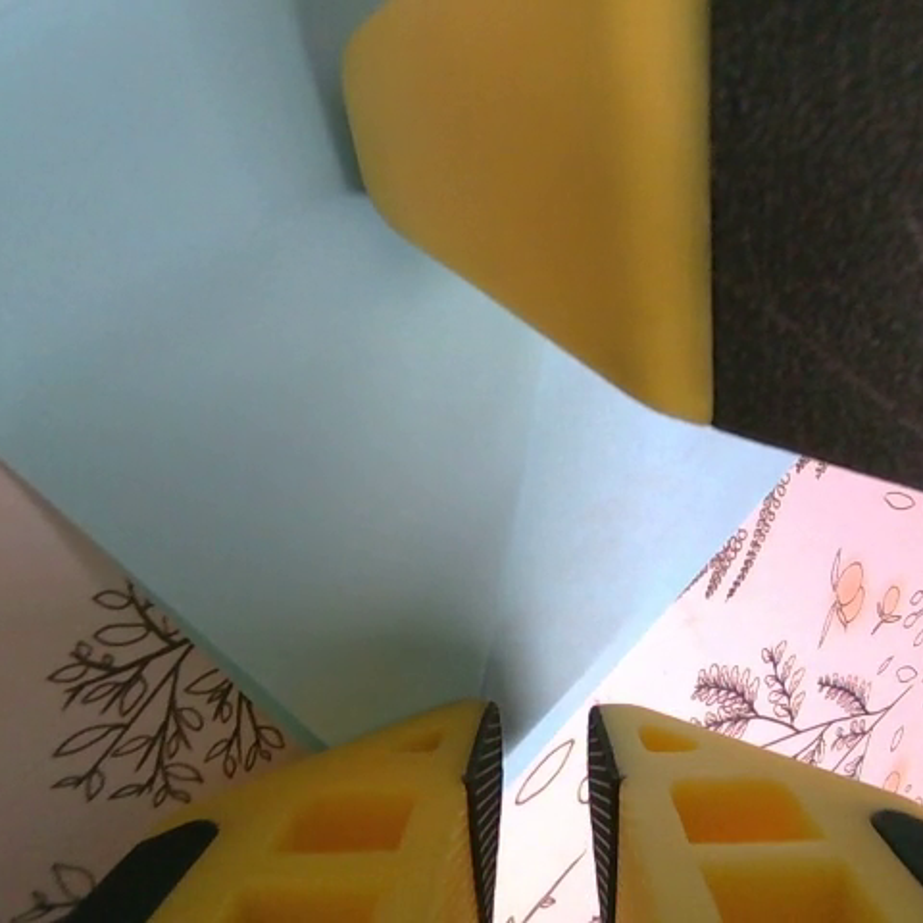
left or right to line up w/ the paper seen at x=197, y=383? The paper seen at x=197, y=383? left.
